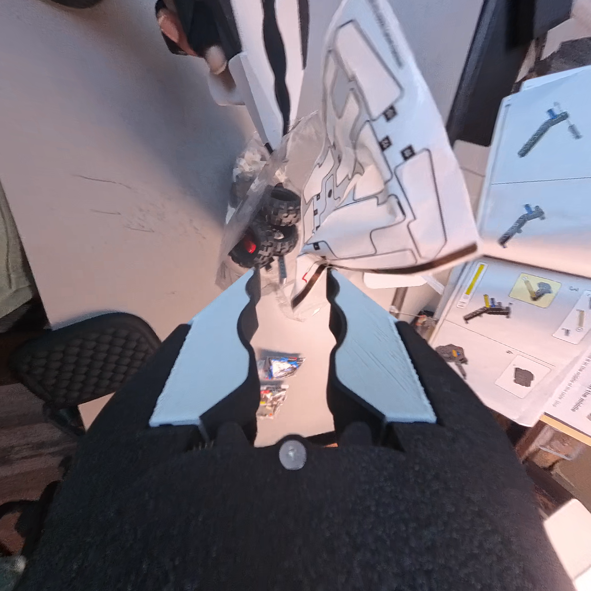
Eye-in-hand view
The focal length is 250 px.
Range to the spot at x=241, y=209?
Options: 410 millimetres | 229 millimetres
229 millimetres
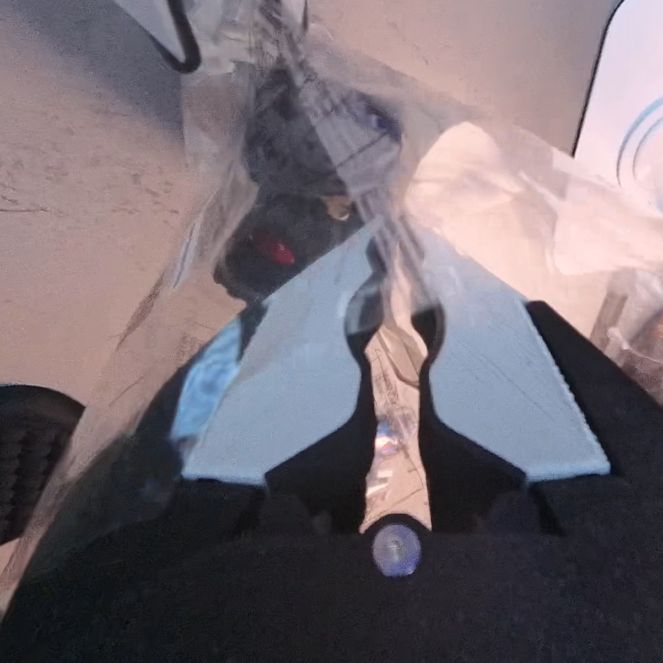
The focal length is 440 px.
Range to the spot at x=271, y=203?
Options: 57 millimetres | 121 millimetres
121 millimetres
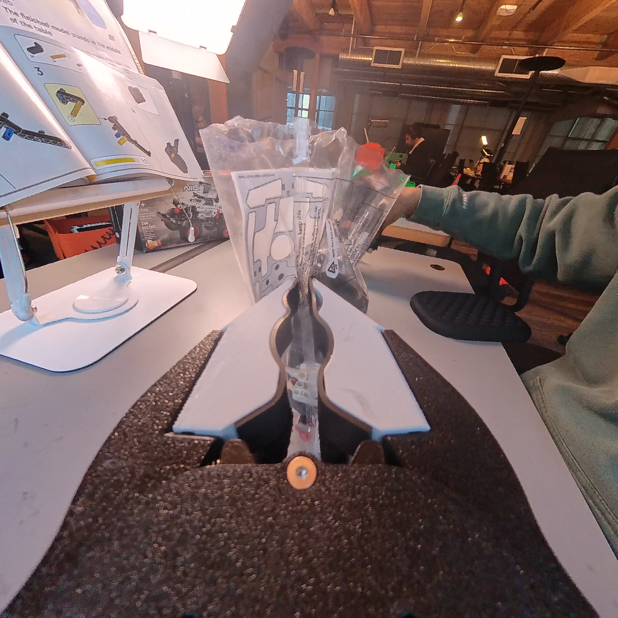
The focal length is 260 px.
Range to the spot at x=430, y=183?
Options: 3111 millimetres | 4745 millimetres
3111 millimetres
